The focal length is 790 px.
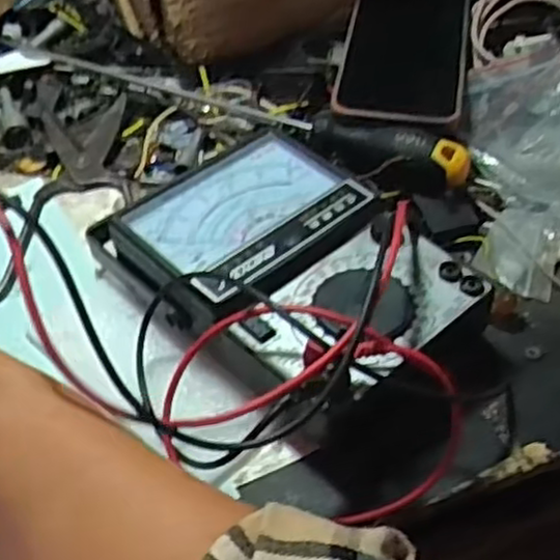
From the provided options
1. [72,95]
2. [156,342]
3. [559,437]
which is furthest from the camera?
[72,95]

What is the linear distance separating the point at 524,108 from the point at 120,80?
27.8 cm

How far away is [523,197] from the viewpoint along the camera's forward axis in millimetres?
452

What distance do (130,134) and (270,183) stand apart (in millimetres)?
157

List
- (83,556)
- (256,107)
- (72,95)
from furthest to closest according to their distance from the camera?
(72,95) > (256,107) > (83,556)

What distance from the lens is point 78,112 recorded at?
55.9 centimetres

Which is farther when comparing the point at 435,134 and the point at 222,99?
the point at 222,99

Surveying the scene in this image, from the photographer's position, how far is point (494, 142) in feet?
1.581

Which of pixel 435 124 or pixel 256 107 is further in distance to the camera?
pixel 256 107

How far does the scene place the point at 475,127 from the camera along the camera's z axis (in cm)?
47.8

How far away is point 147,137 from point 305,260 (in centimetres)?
19.1

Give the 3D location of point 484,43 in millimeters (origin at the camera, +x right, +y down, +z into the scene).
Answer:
(137, -159, 527)

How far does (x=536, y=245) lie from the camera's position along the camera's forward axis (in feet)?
1.404

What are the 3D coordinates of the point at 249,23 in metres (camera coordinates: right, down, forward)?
(-0.020, -0.175, 0.545)

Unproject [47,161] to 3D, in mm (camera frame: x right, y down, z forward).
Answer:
(-148, -75, 513)

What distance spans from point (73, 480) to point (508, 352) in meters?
0.221

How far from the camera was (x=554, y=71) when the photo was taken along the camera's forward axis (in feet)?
1.614

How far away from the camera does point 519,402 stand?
1.203 ft

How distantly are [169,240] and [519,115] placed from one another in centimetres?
23.8

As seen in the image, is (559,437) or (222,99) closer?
(559,437)

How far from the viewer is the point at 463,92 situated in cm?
47.2

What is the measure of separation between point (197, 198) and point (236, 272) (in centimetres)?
6.3

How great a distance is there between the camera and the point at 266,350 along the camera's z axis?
0.347 m
